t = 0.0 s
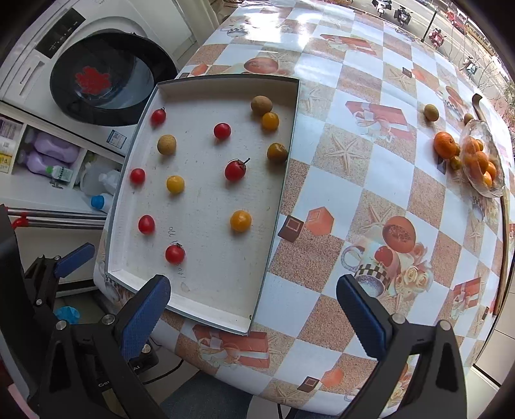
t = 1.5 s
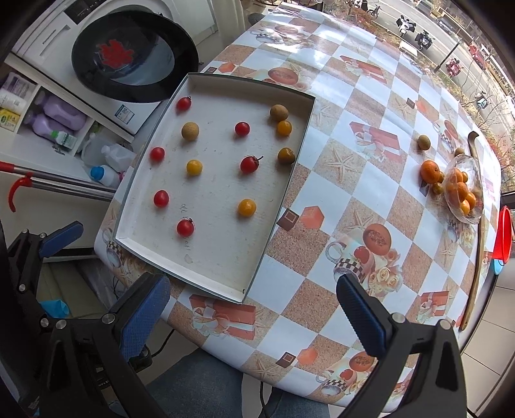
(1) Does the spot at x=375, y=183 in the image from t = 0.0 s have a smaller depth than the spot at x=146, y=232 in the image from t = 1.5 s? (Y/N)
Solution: Y
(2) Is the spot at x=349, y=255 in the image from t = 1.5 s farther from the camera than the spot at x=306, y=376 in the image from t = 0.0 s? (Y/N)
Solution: Y
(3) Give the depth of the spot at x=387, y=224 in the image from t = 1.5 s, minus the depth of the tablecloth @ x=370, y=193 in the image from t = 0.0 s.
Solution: 4.3 cm
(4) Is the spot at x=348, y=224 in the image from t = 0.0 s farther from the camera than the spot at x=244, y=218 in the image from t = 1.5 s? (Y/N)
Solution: N
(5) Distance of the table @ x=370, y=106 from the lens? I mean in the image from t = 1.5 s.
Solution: Around 25.1 cm
